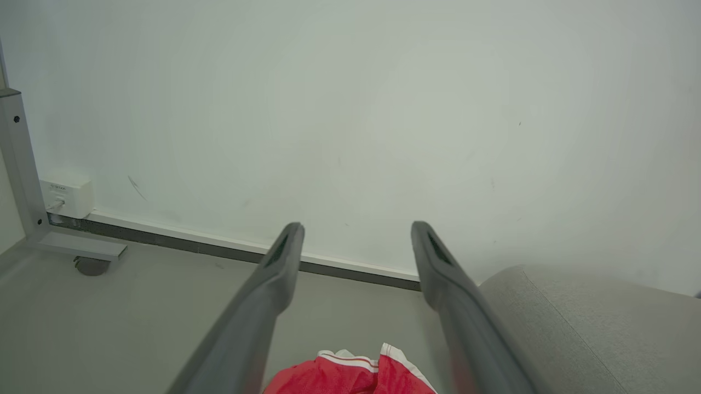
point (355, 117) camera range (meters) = 0.62
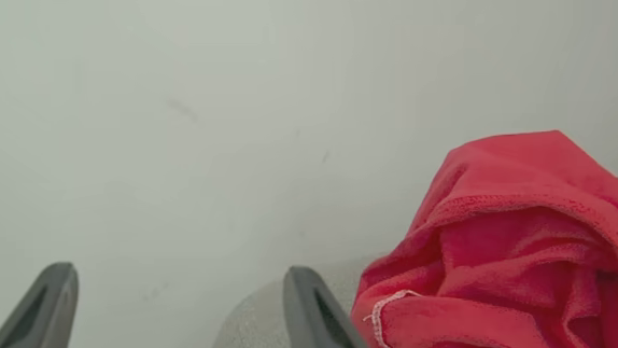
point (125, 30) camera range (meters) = 0.54
